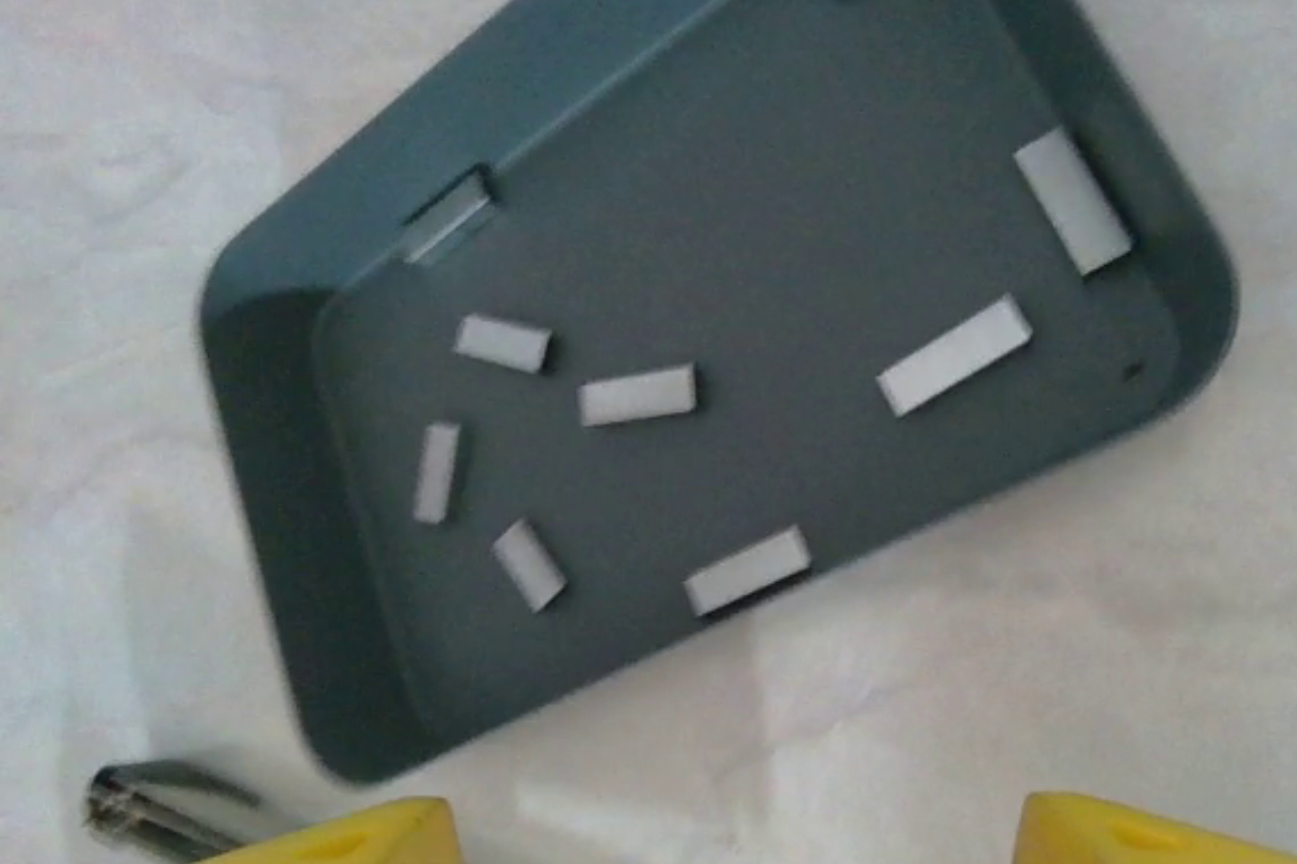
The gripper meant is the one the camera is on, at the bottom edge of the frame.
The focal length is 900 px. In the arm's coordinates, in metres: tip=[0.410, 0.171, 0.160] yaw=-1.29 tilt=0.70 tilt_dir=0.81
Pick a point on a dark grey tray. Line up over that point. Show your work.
Dark grey tray: pixel (746, 160)
Going straight down, the gripper lands at: (960, 713)
Offset right in the picture ≈ -0.053 m
Offset up in the picture ≈ 0.156 m
Picture right, in the arm's axes = (cos(yaw), sin(yaw)) = (cos(-1.29), sin(-1.29)) = (0.277, -0.961)
Picture up, in the arm's axes = (-sin(yaw), cos(yaw)) = (0.961, 0.277)
Move = offset right * picture right + offset up * picture up = -0.053 * (0.277, -0.961) + 0.156 * (0.961, 0.277) = (0.135, 0.094) m
New position = tip + move = (0.410, 0.171) + (0.135, 0.094) = (0.545, 0.265) m
Distance to move = sqrt(0.135^2 + 0.094^2) = 0.165 m
Lined up before moving (within 0.02 m)? 0.165 >= 0.02, so no
